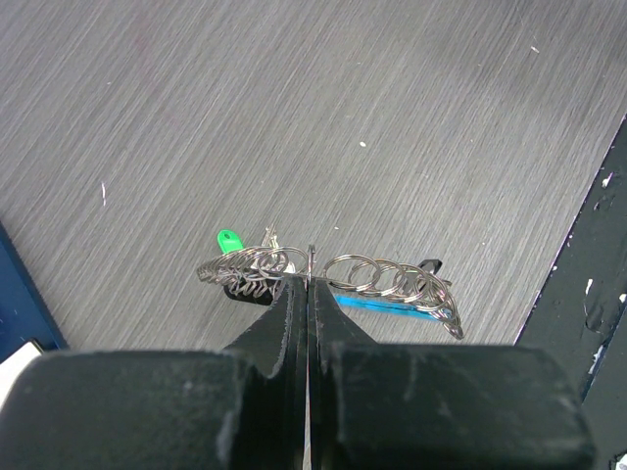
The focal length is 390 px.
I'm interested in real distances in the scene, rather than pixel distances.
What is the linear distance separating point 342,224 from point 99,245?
214 mm

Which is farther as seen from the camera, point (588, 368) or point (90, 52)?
point (90, 52)

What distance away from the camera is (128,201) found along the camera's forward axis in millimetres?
344

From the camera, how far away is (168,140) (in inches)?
13.88

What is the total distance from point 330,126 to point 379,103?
50mm

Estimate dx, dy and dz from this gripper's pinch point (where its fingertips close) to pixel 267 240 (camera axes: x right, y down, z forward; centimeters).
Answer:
(-3.6, -1.5, 17.6)

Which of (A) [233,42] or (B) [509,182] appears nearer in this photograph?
(B) [509,182]

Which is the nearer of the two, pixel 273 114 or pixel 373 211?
pixel 373 211

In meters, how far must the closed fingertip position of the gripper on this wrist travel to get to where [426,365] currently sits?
0.12

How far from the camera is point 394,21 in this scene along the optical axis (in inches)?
14.33

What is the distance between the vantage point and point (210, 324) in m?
0.32

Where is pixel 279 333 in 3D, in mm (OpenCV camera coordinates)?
(-8, 22, 88)

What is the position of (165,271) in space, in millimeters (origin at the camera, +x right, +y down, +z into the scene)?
(-128, 30, 330)

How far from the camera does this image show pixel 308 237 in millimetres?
329

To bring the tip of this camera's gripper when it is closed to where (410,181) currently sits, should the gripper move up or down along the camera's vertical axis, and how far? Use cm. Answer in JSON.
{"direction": "up", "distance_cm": 6.6}

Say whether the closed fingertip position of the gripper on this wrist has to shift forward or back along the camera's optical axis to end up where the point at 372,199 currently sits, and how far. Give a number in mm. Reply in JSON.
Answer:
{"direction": "forward", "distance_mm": 183}

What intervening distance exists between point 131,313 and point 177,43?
0.849 feet

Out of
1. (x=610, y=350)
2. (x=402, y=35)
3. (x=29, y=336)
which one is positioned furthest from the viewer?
(x=402, y=35)

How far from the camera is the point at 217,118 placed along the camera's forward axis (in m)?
0.35

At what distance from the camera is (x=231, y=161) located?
0.35m

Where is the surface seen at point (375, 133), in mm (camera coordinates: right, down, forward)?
(55, -93, 344)

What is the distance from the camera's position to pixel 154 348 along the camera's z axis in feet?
1.04

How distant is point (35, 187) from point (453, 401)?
421 millimetres

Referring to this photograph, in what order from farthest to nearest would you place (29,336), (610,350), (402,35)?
(402,35), (29,336), (610,350)

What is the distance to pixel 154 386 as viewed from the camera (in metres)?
0.03

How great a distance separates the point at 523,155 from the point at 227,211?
26.3cm

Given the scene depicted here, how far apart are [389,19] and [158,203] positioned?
277 millimetres
